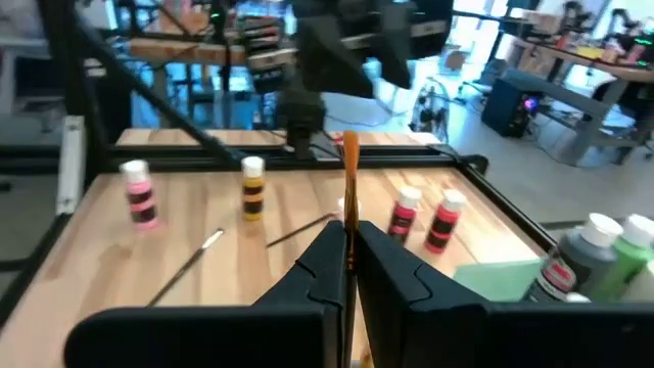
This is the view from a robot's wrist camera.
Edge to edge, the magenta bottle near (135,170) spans 3.1 centimeters.
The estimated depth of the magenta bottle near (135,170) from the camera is 42.9 centimeters.
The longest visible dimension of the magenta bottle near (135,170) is 10.0 centimeters.
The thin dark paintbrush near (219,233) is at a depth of 48.6 centimeters.
